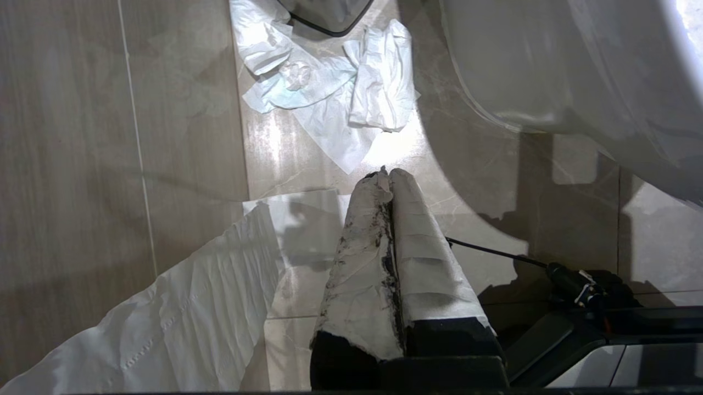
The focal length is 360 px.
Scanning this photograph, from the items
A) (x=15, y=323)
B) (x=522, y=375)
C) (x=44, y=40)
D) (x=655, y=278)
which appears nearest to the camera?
(x=15, y=323)

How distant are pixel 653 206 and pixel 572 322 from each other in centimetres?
36.7

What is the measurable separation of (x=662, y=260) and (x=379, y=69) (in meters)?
0.60

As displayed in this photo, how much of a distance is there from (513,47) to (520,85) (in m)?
0.06

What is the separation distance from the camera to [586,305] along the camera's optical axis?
1.432ft

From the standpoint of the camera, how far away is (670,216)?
608mm

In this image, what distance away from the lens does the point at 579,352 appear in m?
0.36

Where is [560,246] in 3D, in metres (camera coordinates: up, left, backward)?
(-0.074, -0.360, -0.613)

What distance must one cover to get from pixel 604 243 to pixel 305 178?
53.2cm

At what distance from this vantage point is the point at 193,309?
20.5 centimetres

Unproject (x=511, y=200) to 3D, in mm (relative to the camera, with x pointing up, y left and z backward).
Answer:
(5, -268, -602)

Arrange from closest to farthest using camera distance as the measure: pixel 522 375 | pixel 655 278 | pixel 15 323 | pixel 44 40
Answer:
pixel 15 323, pixel 44 40, pixel 522 375, pixel 655 278

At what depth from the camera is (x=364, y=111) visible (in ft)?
1.81

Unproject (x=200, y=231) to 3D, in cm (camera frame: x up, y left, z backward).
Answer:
(-3.4, 18.2, -41.9)

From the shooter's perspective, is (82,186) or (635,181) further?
(635,181)

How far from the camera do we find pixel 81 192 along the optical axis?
0.24 m

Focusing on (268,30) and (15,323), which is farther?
(268,30)

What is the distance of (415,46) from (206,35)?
12.48 inches

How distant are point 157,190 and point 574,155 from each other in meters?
0.62

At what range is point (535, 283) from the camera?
0.62 meters

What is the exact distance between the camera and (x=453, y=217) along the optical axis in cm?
60.5

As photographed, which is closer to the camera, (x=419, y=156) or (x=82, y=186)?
(x=82, y=186)

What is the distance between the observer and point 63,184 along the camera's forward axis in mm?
227
